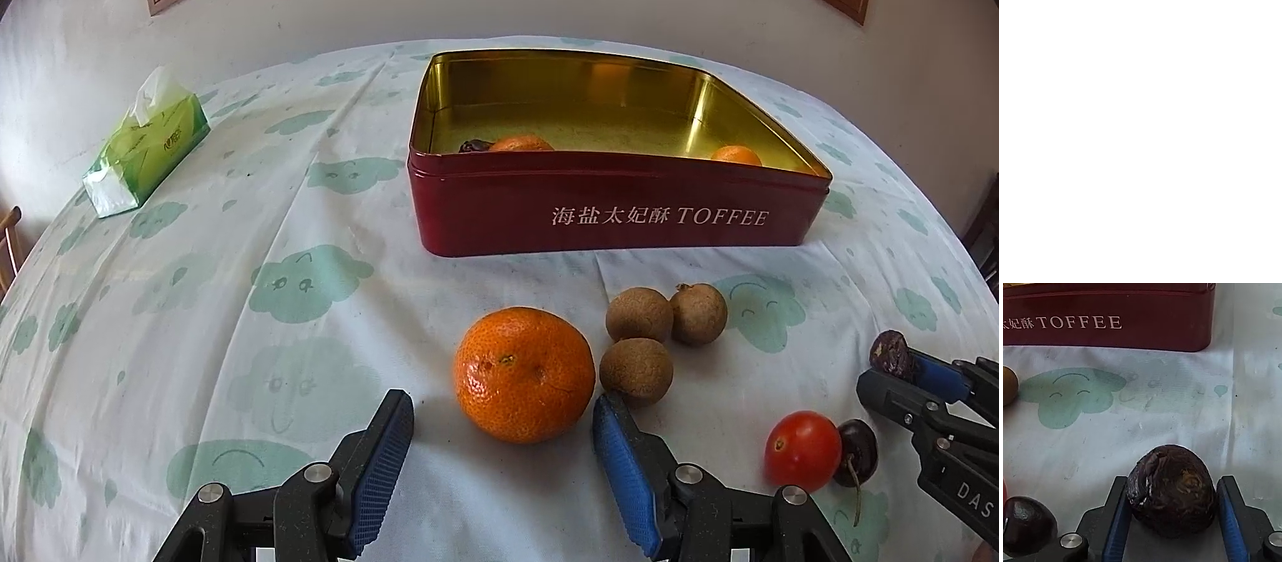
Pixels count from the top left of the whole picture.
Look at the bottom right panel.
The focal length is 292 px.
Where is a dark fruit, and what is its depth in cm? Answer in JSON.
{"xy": [1172, 492], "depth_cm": 10.2}
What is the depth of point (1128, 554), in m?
0.111
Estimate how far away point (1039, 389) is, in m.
0.168
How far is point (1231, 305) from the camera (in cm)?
21.9
